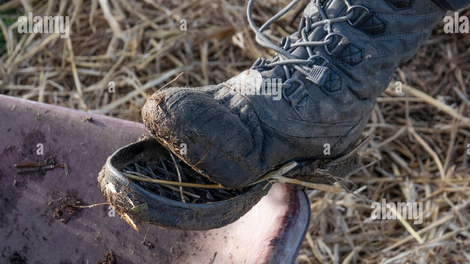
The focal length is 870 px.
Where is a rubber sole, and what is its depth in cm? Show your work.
Location: (164, 205)
Edge pixels: (99, 175), (242, 216)
Span in the image = √((242 − 99)² + (216 − 175)²) = 149 px
Actual span ≈ 16.5 cm
Distance = focal length × actual span ÷ span in the image = 870 × 16.5 ÷ 149 = 96.3 cm
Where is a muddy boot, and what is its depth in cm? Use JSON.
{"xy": [308, 67], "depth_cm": 107.2}
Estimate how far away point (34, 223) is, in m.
1.113
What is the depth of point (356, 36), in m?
1.078
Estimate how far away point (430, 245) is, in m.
1.334
